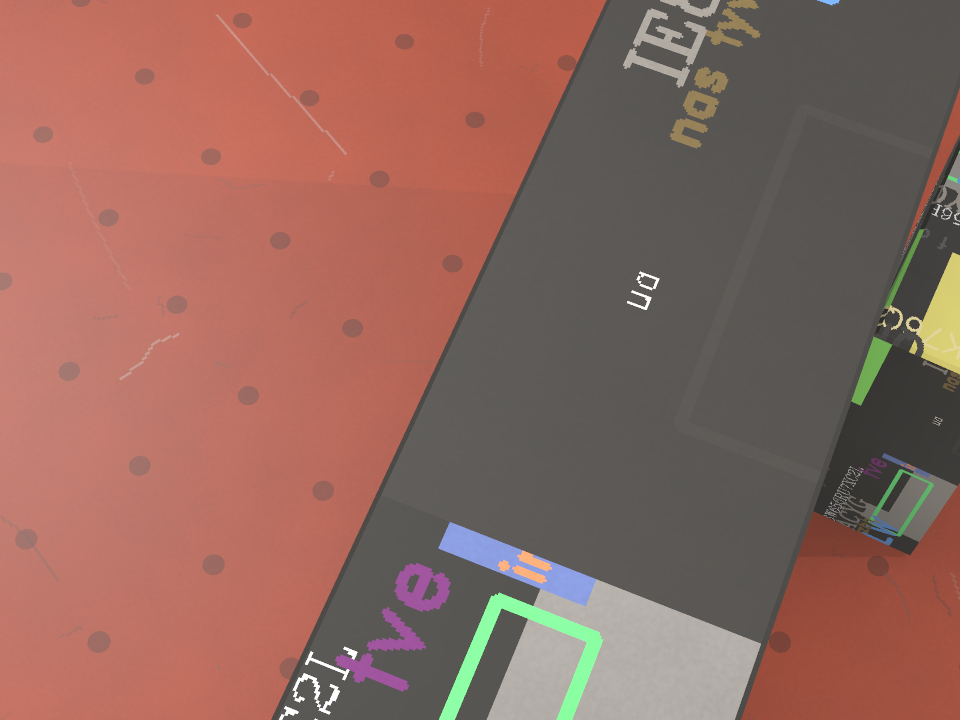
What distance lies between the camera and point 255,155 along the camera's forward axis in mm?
464

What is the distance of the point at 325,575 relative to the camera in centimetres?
41.5

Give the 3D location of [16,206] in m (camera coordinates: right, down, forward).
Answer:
(-0.112, -0.037, 0.454)

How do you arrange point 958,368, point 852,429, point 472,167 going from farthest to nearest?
point 472,167 > point 852,429 > point 958,368

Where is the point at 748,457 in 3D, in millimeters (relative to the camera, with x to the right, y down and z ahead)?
(37, 13, 258)

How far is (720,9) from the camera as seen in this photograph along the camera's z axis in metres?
0.292

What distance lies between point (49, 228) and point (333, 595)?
0.231 m

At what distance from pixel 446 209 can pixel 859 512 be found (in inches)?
4.86

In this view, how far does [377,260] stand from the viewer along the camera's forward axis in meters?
0.452

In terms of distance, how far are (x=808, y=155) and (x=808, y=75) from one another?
15 millimetres

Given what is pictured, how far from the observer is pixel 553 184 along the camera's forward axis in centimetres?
27.6

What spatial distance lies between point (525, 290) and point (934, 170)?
232 mm

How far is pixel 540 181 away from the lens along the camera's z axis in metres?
0.276

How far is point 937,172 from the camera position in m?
0.470

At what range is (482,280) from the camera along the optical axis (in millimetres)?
268

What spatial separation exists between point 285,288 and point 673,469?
0.207 metres

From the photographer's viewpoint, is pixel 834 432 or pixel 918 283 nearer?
pixel 834 432

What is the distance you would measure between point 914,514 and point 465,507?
7.12 inches

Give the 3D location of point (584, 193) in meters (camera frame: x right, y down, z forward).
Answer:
(0.015, -0.024, 0.276)

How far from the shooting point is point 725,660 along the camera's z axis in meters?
0.244

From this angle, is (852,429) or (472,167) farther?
(472,167)

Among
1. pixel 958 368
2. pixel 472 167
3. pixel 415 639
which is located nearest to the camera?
pixel 415 639
